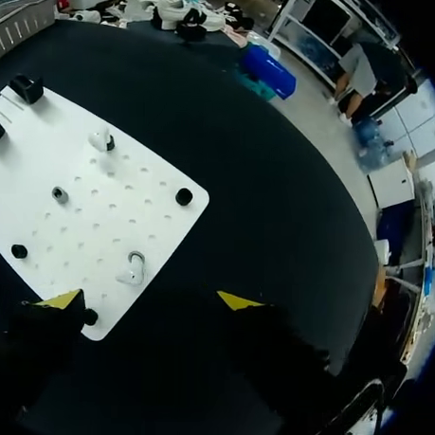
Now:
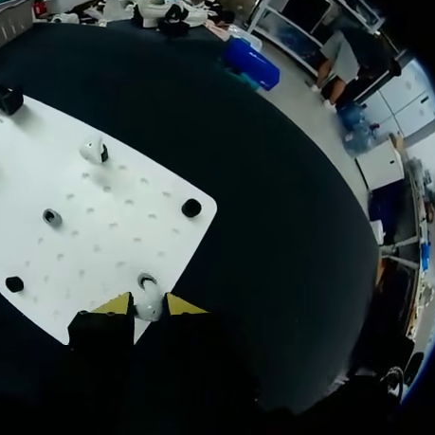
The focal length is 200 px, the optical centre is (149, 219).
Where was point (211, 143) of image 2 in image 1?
[211, 141]
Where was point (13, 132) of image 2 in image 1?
[32, 119]
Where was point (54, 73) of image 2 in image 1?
[73, 69]
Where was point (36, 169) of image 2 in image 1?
[50, 153]
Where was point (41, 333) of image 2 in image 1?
[37, 300]
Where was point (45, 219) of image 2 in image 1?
[54, 195]
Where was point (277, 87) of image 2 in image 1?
[292, 96]
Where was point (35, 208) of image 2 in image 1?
[46, 185]
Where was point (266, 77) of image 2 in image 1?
[282, 85]
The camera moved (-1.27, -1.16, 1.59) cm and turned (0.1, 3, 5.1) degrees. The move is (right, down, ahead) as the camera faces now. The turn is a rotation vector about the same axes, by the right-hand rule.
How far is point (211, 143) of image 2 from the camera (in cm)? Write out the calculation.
In image 1: (211, 141)
Lens distortion: too large to triangulate
Depth by eye ≈ 17.0 cm
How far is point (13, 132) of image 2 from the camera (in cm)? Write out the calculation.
In image 1: (32, 119)
Lens distortion: too large to triangulate
Depth by eye ≈ 14.6 cm
